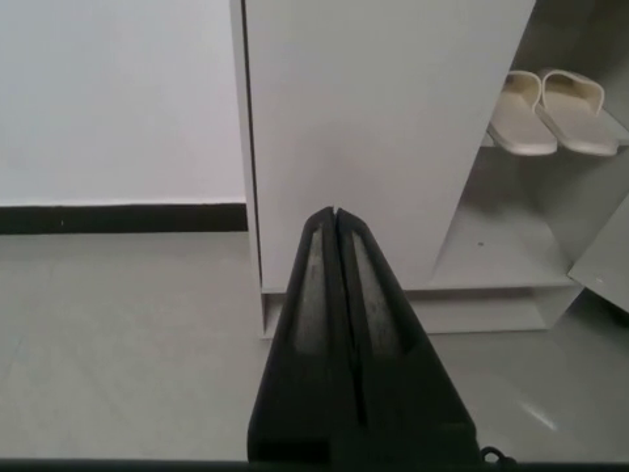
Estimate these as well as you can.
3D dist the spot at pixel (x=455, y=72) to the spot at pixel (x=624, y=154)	35.9 centimeters.
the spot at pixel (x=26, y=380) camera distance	68.2 centimeters.
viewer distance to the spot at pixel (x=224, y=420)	66.8 centimeters.
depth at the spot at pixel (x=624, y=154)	61.4 centimeters.
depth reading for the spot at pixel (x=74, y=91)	68.7 centimeters.
